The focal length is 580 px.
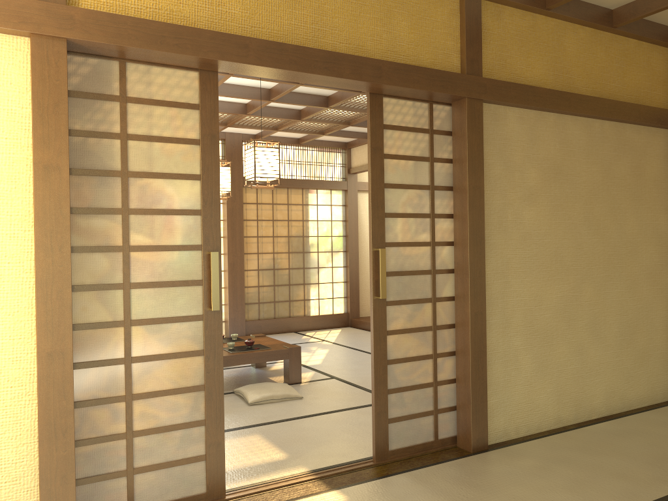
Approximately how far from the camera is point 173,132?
2908 millimetres

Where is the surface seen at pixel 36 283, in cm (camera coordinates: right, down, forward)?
(-126, 14, 245)

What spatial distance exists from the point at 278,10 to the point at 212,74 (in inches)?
19.4

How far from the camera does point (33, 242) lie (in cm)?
249

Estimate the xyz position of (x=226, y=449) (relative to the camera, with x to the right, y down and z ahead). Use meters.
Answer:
(-0.70, 1.29, 3.75)

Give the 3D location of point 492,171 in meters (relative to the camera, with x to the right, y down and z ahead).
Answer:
(1.04, -0.52, 3.80)

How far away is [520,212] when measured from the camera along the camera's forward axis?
392 centimetres

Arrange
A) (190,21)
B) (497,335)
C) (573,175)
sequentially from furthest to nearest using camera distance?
(573,175) > (497,335) > (190,21)

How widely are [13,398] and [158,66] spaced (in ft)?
5.47

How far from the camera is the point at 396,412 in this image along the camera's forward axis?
11.7 feet

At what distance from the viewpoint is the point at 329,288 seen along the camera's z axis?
30.5 feet

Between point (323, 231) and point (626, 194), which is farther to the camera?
point (323, 231)

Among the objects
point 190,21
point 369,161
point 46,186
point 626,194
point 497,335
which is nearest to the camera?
point 46,186

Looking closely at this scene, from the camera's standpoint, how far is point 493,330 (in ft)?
12.5

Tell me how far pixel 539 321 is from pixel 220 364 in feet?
7.38

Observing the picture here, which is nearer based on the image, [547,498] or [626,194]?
[547,498]

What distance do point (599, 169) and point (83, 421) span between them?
3.83 meters

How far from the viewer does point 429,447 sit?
3.69 meters

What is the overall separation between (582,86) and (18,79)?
144 inches

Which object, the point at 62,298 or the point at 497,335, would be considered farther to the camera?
the point at 497,335

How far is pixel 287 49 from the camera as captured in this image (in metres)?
3.00

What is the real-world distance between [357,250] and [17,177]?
7229mm

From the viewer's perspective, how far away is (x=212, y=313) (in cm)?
300
